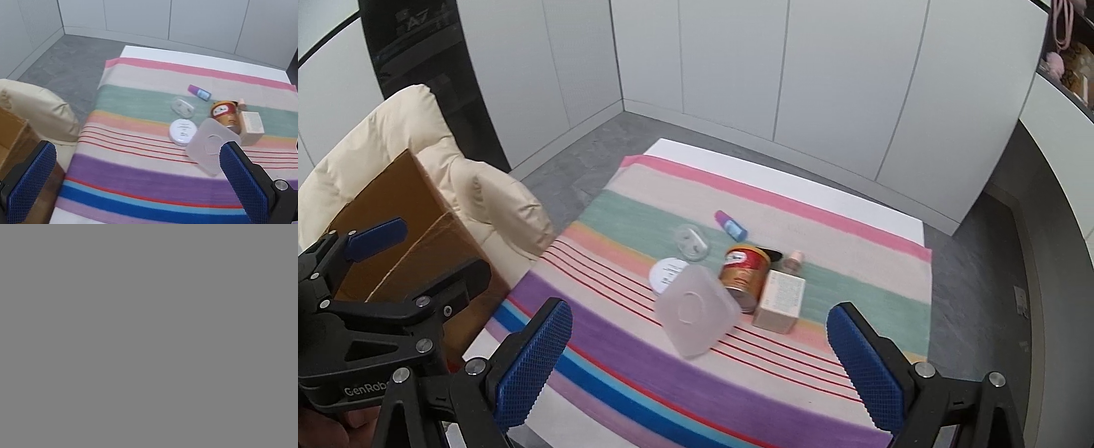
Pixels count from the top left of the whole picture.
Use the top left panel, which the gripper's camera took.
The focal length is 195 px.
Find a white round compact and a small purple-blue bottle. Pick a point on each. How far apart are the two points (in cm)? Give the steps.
White round compact: at (182, 131), depth ~ 36.0 cm
Small purple-blue bottle: at (199, 92), depth ~ 43.5 cm
Difference across the image ~ 9.2 cm
Depth difference = 43.5 - 36.0 = 7.5 cm
Straight-line distance = sqrt(difference across the image**2 + depth difference**2) = sqrt(9.2**2 + 7.5**2) = 11.9 cm
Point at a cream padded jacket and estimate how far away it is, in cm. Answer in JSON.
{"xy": [37, 101], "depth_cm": 36.3}
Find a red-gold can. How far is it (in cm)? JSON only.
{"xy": [226, 114], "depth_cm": 34.3}
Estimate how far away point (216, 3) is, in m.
1.01
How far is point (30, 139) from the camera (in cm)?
20.1
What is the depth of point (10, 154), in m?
0.17
